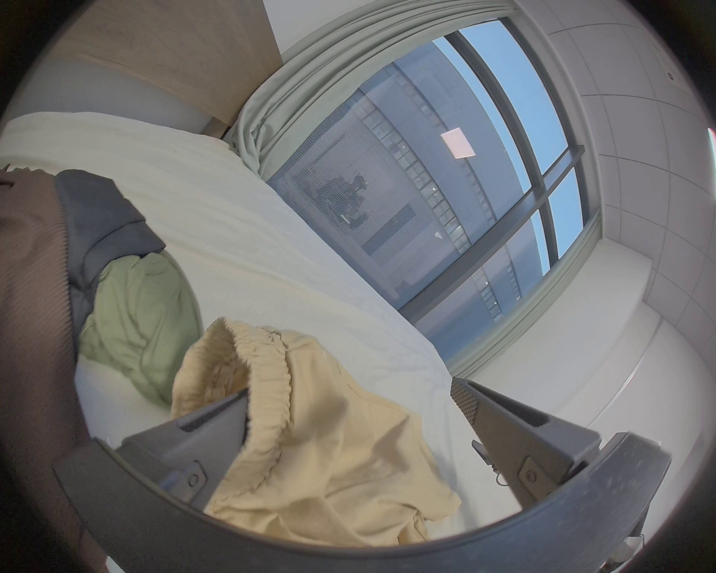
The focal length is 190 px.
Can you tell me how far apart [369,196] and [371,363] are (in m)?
0.96

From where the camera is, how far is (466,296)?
1.43 meters

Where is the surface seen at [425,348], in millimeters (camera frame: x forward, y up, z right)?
(1102, -372, 413)

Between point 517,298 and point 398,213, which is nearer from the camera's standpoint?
point 398,213

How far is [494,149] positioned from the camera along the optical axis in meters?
1.00

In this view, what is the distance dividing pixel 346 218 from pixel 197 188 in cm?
88.4

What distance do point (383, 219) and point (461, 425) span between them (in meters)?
1.13

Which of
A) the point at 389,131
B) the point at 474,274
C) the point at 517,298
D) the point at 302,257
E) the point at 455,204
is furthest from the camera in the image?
the point at 517,298

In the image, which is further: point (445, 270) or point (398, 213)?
point (445, 270)

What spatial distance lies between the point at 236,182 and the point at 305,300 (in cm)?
46.1

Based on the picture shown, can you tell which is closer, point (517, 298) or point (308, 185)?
point (308, 185)

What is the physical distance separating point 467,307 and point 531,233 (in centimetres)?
88.9

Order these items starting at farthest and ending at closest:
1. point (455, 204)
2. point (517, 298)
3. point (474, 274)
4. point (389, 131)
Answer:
point (517, 298), point (474, 274), point (455, 204), point (389, 131)

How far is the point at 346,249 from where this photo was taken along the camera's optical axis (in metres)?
1.21

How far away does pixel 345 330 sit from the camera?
0.44m

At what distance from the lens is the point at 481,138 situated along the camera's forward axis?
0.96m

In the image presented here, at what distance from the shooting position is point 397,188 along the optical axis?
1.07 metres

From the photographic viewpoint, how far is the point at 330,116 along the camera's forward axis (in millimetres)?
813

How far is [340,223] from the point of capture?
3.691 feet

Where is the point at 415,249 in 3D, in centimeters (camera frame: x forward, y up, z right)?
(129.0, 26.0, 40.1)

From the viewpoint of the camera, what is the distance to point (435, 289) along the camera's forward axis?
1.38 meters

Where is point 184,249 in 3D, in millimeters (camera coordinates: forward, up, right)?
(197, 50, -225)

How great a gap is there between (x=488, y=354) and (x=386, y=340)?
1556 millimetres
